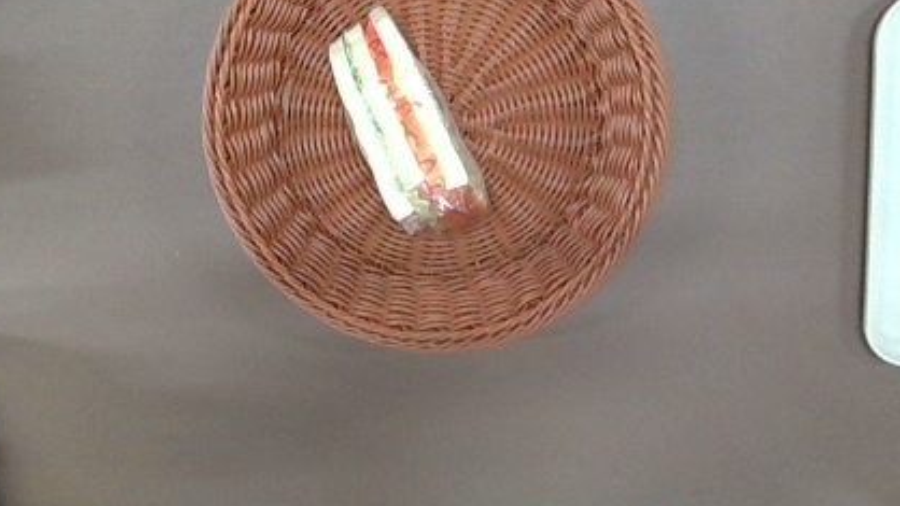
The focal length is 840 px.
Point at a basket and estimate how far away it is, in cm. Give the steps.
Location: (524, 20)
Opposite edges: (203, 114), (666, 114)
Size in pixels = 666 - 203 = 463 px
Physical size: about 28.9 cm
Depth = focal length * physical size / size in pixels = 840 * 28.9 / 463 = 52.4 cm
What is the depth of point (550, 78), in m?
0.556
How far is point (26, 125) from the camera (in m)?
0.581
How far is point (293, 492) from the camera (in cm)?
64.7
